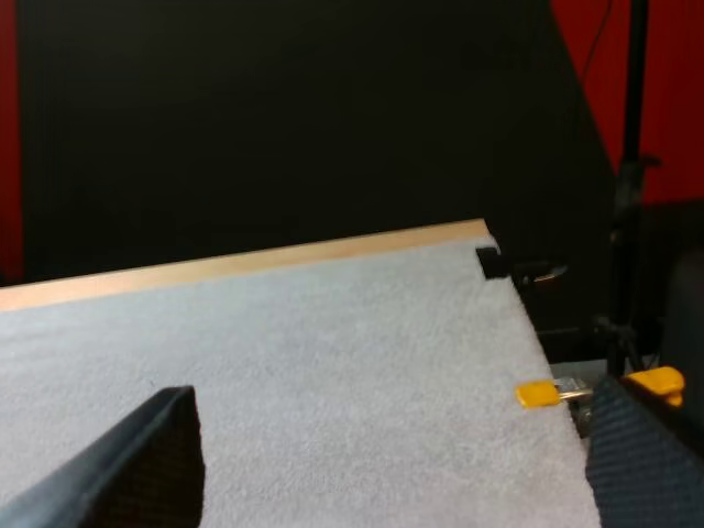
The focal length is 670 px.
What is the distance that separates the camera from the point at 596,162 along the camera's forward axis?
1.188 m

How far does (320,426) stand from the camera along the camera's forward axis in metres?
0.576

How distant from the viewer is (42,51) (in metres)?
1.123

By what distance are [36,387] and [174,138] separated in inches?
24.17

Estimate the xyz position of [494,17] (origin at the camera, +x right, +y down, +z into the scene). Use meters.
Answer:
(0.215, -0.411, 1.078)

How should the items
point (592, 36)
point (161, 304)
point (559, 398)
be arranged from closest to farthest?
point (559, 398) < point (161, 304) < point (592, 36)

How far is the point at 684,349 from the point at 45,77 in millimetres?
1142

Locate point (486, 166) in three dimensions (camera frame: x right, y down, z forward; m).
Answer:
(0.226, -0.192, 1.197)

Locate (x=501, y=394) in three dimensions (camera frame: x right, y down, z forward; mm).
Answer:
(122, 104, 582)

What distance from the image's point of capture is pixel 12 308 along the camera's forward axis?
2.672ft

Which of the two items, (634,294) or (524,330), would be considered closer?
(524,330)

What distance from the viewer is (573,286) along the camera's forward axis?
4.315 feet

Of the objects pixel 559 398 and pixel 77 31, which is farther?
pixel 77 31

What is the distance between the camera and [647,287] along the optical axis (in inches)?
48.95

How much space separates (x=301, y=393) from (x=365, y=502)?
0.138 metres

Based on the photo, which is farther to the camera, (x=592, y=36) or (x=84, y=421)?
(x=592, y=36)

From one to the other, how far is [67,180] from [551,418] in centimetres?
101.5

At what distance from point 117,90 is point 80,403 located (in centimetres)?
67.8

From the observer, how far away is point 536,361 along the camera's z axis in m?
0.614

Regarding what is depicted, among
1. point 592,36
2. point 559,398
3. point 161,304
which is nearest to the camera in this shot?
point 559,398

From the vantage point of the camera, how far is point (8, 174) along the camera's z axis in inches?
48.79

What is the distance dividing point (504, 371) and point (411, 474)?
0.142 meters

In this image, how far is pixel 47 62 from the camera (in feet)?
3.714
